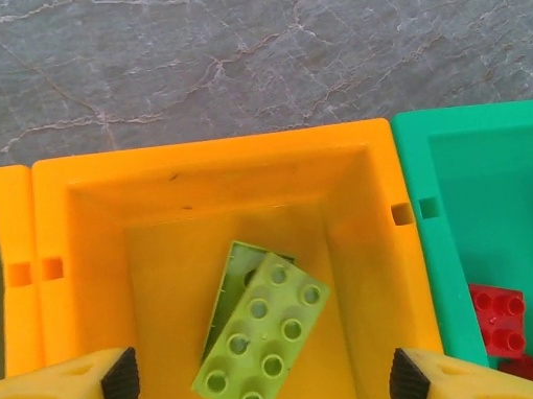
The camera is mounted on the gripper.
<question>What is the Euclidean distance from the gripper fingertips to the lime brick at (259, 332), in inches? Roughly is fine. Number only.</question>
<answer>3</answer>
<question>can u tell if the green bin at (489, 118) is left or right of gripper</question>
<answer>right</answer>
<question>With 1 in more along my pointing direction, would I still be short of the green bin at (489, 118)?</question>
<answer>yes</answer>
